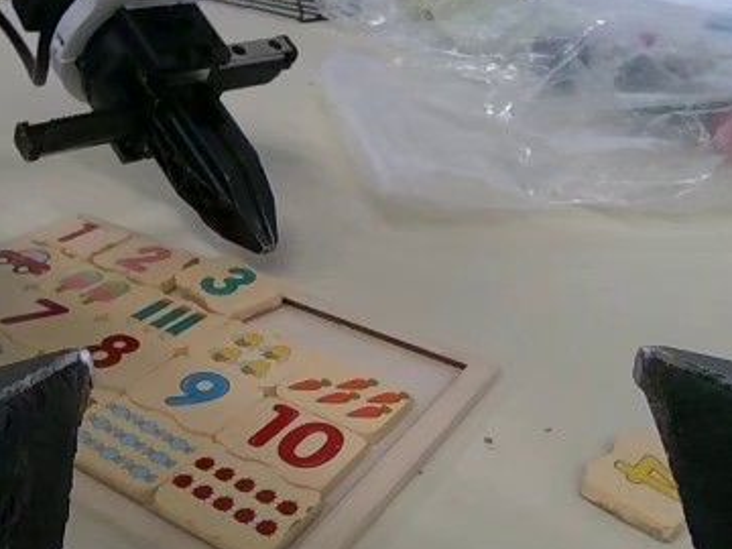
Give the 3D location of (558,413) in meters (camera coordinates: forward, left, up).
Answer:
(0.249, -0.059, -0.044)

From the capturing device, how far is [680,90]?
1.739 ft

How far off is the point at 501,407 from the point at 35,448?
18.7 centimetres

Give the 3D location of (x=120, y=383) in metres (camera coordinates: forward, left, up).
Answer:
(0.232, 0.074, -0.033)

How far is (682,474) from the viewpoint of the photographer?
0.313 ft

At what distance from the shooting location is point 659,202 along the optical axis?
1.341ft

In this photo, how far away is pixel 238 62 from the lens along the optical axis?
1.079 feet

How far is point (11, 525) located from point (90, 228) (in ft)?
0.894

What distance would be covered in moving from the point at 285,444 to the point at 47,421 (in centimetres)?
13.4

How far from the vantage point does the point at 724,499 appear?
0.086m

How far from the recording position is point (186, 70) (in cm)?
30.4

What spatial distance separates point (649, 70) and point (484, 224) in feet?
0.835

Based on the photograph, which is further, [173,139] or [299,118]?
[299,118]

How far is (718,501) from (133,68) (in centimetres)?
27.1

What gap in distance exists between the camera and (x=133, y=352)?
0.247 meters

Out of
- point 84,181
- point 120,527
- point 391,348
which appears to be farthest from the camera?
point 84,181

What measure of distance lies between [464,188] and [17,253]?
0.697ft

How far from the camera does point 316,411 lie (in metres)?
0.228

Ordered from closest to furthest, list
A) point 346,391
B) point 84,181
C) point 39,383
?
point 39,383 < point 346,391 < point 84,181

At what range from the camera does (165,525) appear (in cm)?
18.4

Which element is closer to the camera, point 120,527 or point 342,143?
point 120,527

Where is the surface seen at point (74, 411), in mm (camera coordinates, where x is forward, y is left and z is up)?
(92, 35, -17)
